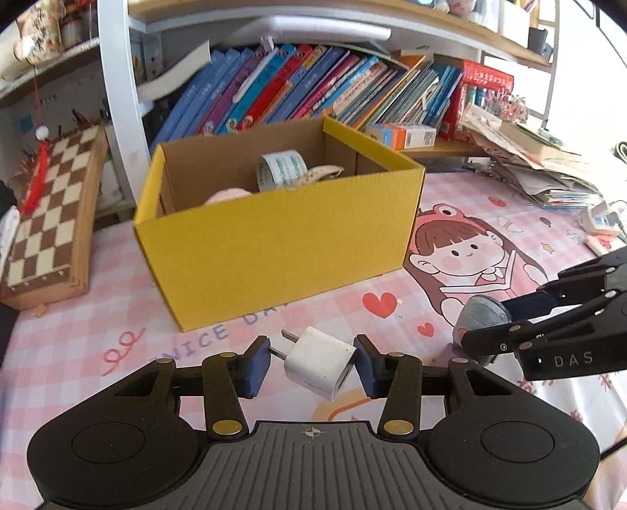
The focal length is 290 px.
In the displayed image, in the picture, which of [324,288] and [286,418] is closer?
[286,418]

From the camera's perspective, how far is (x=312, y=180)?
278 mm

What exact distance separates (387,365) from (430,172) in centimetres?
55.4

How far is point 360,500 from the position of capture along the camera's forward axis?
0.128 ft

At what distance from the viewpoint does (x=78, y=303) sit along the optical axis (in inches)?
10.32

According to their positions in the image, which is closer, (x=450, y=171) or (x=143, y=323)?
(x=143, y=323)

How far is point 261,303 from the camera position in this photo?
0.259m

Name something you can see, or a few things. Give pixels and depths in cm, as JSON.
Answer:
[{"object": "tape roll", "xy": [280, 168], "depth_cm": 32.8}, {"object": "bench", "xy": [117, 306], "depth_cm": 26.3}, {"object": "yellow box", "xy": [274, 243], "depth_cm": 22.1}, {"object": "white charger", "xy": [319, 363], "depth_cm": 12.8}]

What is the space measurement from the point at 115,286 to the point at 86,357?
9.9 centimetres

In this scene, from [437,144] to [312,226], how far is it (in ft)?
1.580

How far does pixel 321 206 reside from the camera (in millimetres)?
215

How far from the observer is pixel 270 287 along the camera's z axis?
25.1 cm

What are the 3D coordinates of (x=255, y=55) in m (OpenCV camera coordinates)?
(-0.096, -0.347, 0.373)

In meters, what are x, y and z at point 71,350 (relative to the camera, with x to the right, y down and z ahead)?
(-0.250, 0.082, 0.215)

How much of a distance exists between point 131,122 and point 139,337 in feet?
0.938

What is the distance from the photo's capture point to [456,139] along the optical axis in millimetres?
586

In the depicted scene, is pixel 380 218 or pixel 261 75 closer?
pixel 380 218

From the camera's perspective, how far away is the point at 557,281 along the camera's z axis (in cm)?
15.4
